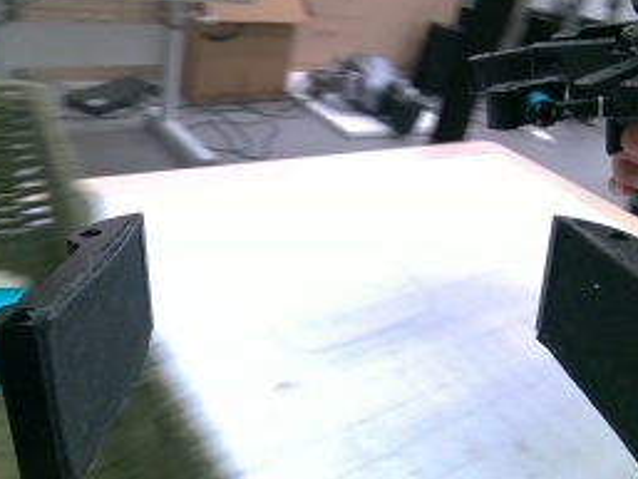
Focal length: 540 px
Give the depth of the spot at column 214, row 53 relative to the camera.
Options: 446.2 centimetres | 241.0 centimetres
241.0 centimetres
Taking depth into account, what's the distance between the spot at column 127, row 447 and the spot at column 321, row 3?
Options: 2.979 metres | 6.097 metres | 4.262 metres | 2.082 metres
2.979 metres
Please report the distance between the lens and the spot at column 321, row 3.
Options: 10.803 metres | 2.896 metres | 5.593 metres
2.896 metres
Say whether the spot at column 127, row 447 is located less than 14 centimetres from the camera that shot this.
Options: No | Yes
No
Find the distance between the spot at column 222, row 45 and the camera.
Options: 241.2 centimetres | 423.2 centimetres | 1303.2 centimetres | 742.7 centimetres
241.2 centimetres
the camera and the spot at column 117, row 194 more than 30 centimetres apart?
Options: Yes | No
Yes
